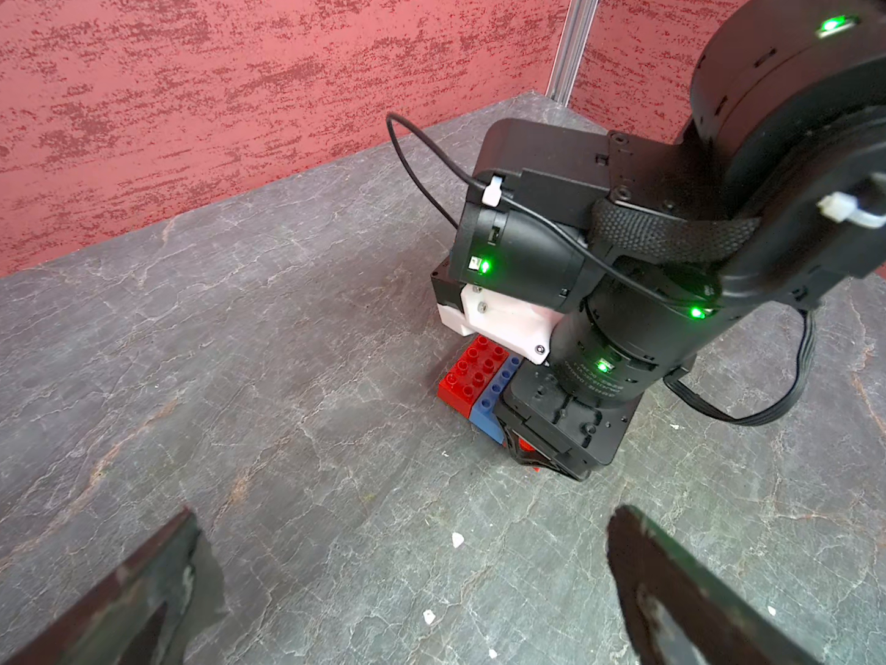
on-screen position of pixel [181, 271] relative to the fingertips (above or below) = above
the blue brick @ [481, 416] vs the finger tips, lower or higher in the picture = higher
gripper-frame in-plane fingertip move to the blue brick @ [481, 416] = 59 mm to the right, 137 mm down
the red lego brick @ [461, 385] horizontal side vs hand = right
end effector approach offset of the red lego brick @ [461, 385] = 208 mm
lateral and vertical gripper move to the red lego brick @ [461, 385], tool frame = 45 mm to the right, 127 mm down
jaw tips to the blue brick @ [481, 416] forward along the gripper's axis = 185 mm
